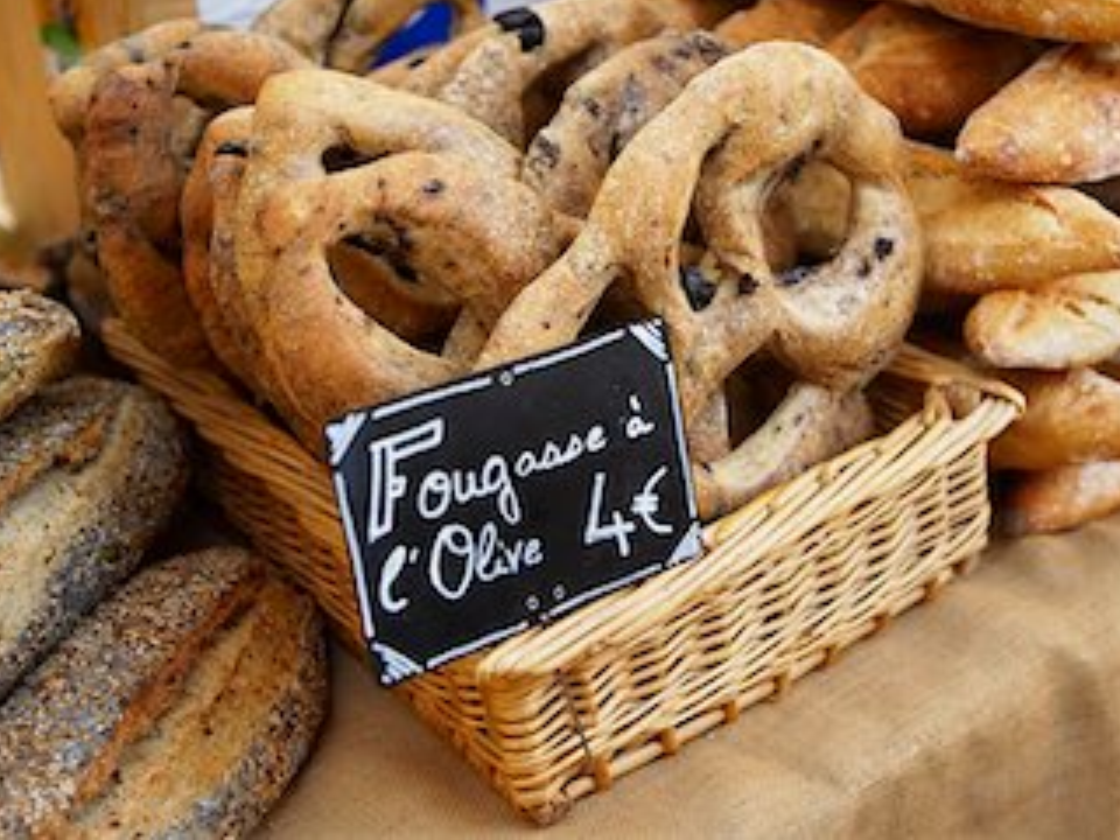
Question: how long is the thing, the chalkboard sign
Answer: In real life, the chalkboard sign is about 16.3 cm long.

